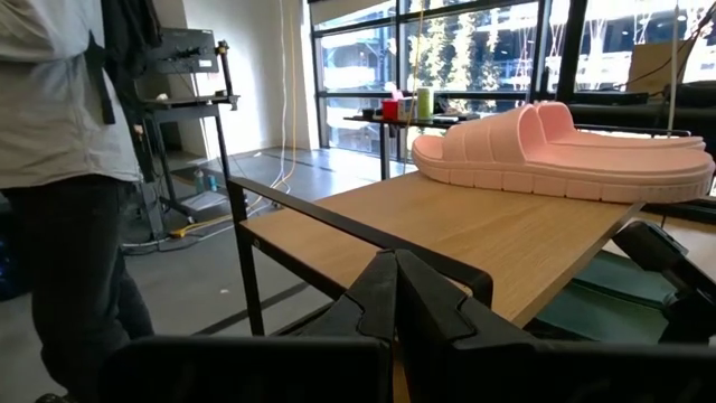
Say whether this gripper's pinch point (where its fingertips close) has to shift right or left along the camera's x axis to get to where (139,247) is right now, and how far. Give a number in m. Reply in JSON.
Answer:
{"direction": "left", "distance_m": 1.421}

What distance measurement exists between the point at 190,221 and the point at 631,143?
2803 millimetres

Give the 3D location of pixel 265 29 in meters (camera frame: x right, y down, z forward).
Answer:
(-1.077, -1.971, 4.050)

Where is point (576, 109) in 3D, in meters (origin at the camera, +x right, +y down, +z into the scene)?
(0.584, -0.259, 0.973)

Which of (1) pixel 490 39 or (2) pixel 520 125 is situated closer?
(2) pixel 520 125

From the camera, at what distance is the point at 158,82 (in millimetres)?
2850

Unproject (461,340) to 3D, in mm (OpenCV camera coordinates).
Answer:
(16, 21, 57)

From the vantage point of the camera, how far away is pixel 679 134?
2.619 feet

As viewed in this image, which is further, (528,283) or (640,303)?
(640,303)

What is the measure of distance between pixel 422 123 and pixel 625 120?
4.533 ft

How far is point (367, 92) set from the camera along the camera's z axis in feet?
12.506

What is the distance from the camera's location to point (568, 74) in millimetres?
999

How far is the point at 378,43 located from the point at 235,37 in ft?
5.070

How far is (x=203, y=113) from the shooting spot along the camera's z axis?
9.054 ft

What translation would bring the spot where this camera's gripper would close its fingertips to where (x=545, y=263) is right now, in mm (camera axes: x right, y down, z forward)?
(88, 12, 83)

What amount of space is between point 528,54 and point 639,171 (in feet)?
10.586

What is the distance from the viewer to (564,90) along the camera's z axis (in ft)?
3.370

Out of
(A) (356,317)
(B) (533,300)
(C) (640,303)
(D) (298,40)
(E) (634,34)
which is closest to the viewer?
(A) (356,317)

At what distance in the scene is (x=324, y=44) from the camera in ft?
13.229

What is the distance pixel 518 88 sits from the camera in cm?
308.6

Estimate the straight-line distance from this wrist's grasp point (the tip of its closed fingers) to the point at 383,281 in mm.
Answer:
28

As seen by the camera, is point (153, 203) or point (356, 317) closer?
point (356, 317)

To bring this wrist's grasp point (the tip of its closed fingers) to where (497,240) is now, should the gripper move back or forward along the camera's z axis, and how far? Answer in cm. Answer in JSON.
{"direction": "forward", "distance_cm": 11.0}

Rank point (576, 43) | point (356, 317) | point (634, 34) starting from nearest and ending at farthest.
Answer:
point (356, 317) < point (576, 43) < point (634, 34)

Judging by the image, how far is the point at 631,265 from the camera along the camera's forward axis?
1.344 feet

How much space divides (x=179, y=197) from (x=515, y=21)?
3102 millimetres

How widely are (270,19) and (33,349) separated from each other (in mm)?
3779
